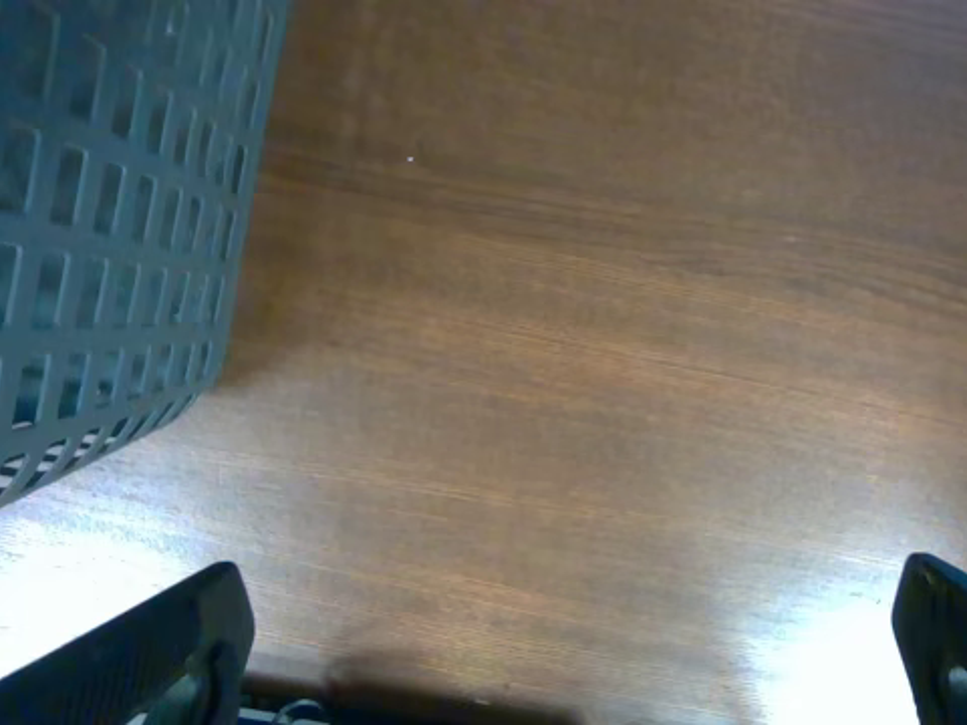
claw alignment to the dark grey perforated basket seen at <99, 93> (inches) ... left: 7, up: 2
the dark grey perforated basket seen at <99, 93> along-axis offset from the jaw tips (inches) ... 7
